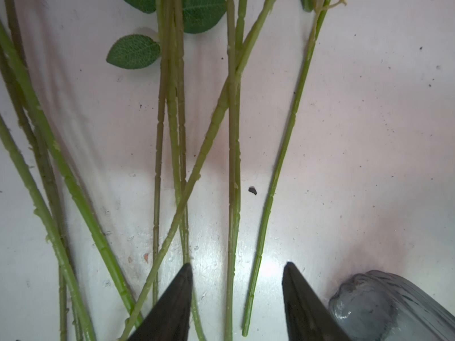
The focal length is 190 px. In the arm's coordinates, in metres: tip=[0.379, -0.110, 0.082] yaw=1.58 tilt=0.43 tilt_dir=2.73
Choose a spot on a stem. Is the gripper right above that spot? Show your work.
Stem: pixel (320, 13)
Going straight down, the gripper lands at: (220, 225)
Offset right in the image: about 0.082 m
Offset up in the image: about 0.163 m
Image right, in the arm's axes = (cos(yaw), sin(yaw)) = (cos(1.58), sin(1.58)) = (-0.009, 1.000)
Image up, in the arm's axes = (-sin(yaw), cos(yaw)) = (-1.000, -0.009)
Move = offset right * image right + offset up * image up = 0.082 * (-0.009, 1.000) + 0.163 * (-1.000, -0.009) = (-0.164, 0.081) m
Target = tip + move = (0.379, -0.110) + (-0.164, 0.081) = (0.215, -0.029) m
Distance to move = sqrt((-0.164)^2 + 0.081^2) = 0.183 m
Lined up (within 0.02 m)? 0.183 >= 0.02, so no
